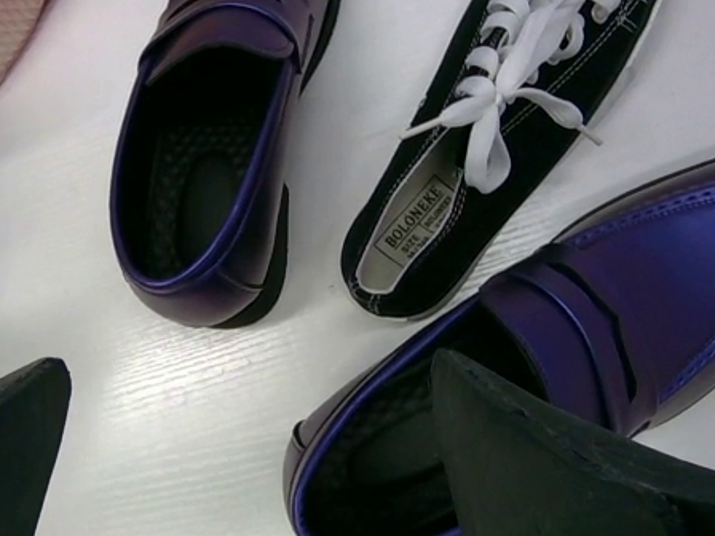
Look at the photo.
With the camera turned upside down around its lens axis, which side of the dark purple loafer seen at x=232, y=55 would the black-white sneaker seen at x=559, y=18 be on, right or left?
Left
Numbering them 1 and 2 from the right in this photo, which gets number 1, the black-white sneaker or the dark purple loafer?
The black-white sneaker
